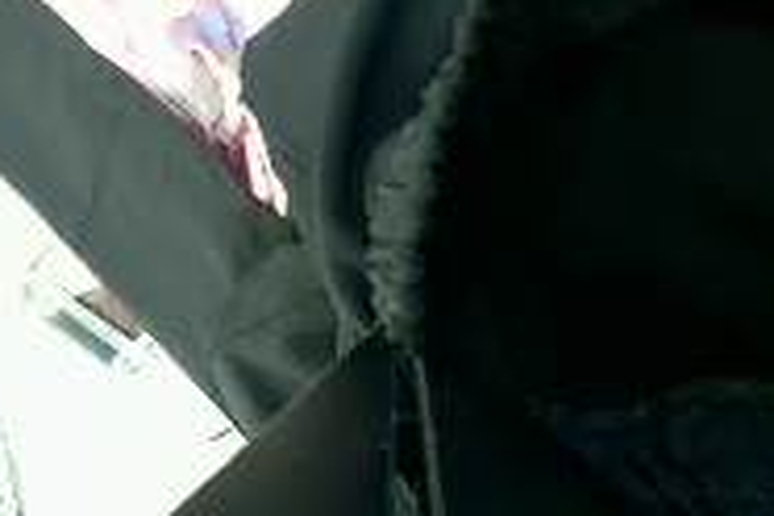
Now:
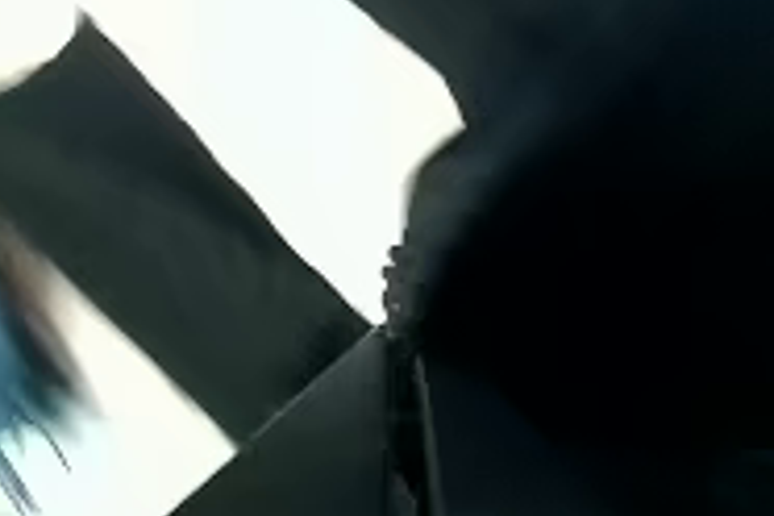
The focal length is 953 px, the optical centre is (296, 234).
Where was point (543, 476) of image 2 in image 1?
on the gripper
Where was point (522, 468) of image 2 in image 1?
on the gripper
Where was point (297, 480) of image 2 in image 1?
on the gripper
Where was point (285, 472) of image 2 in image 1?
on the gripper
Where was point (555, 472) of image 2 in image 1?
on the gripper
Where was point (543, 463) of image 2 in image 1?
on the gripper
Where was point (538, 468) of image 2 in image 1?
on the gripper
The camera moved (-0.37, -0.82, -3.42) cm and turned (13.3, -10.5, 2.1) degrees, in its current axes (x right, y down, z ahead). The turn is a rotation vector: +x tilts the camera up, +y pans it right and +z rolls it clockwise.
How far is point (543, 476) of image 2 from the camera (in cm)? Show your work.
Same point in image 1: it moves with the camera, so can't triangulate
Depth ≈ 11.1 cm
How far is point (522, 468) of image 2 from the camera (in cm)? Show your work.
Same point in image 1: it moves with the camera, so can't triangulate
Depth ≈ 11.3 cm
